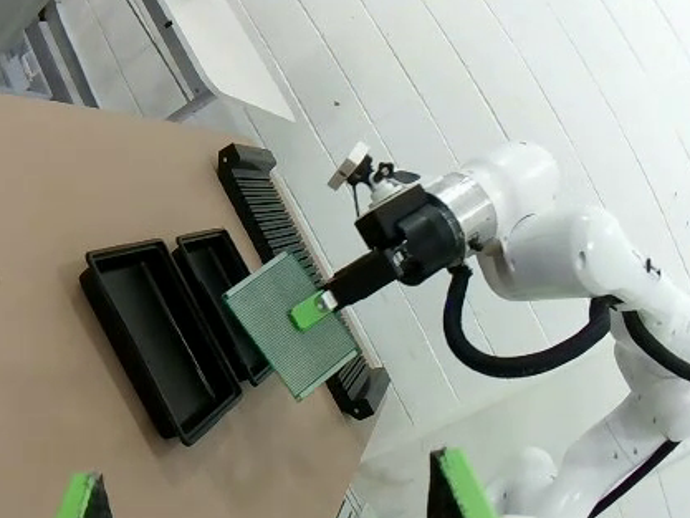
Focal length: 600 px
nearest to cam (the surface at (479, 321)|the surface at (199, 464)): The surface at (199, 464).
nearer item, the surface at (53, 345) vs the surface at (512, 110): The surface at (53, 345).
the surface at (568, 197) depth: 1.875 metres.
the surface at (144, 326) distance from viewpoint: 0.553 metres.
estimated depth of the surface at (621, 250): 0.570 metres.
